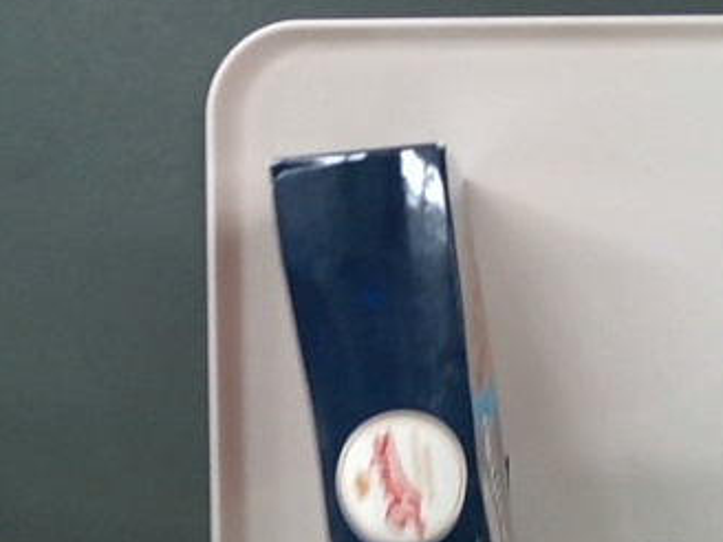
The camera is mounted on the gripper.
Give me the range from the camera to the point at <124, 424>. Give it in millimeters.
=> About 359 millimeters from the camera.
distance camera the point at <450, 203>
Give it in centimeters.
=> 19.7 centimeters from the camera.
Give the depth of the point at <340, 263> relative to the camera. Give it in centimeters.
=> 19.7 centimeters or so.
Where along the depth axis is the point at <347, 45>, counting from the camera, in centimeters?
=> About 33.7 centimeters.
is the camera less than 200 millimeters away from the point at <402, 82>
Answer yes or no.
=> No
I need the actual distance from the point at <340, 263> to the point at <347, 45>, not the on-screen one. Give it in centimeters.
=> 16.5 centimeters or so.
